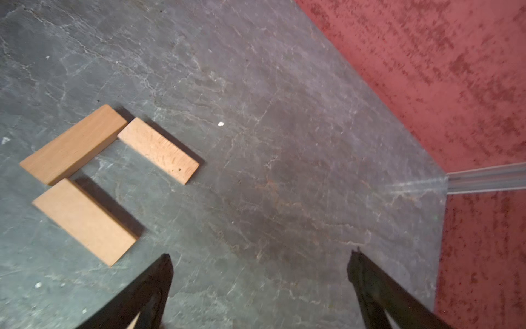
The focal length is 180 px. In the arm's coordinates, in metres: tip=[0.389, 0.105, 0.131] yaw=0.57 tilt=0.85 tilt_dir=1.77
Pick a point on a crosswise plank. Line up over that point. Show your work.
Crosswise plank: pixel (139, 136)
Spot straight below the gripper: (218, 244)
Offset right in the picture ≈ -0.088 m
Offset up in the picture ≈ 0.096 m
Picture right, in the arm's axes = (cos(yaw), sin(yaw)) = (cos(0.57), sin(0.57)) = (0.842, 0.540)
Picture up, in the arm's axes = (-sin(yaw), cos(yaw)) = (-0.540, 0.842)
Move = offset right * picture right + offset up * picture up = -0.088 * (0.842, 0.540) + 0.096 * (-0.540, 0.842) = (-0.126, 0.033) m
Goal = tip + move = (0.389, 0.105) + (-0.126, 0.033) = (0.263, 0.138) m
Length of the move = sqrt((-0.126)^2 + 0.033^2) = 0.130 m
Lined up before moving (within 0.02 m)? 0.130 >= 0.02, so no
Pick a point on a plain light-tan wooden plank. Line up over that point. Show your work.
Plain light-tan wooden plank: pixel (68, 152)
Spot straight below the gripper: (218, 244)
Offset right in the picture ≈ -0.138 m
Offset up in the picture ≈ 0.073 m
Picture right, in the arm's axes = (cos(yaw), sin(yaw)) = (cos(0.57), sin(0.57)) = (0.842, 0.540)
Picture up, in the arm's axes = (-sin(yaw), cos(yaw)) = (-0.540, 0.842)
Move = offset right * picture right + offset up * picture up = -0.138 * (0.842, 0.540) + 0.073 * (-0.540, 0.842) = (-0.156, -0.013) m
Goal = tip + move = (0.389, 0.105) + (-0.156, -0.013) = (0.233, 0.092) m
Length of the move = sqrt((-0.156)^2 + (-0.013)^2) = 0.157 m
Lined up before moving (within 0.02 m)? 0.157 >= 0.02, so no
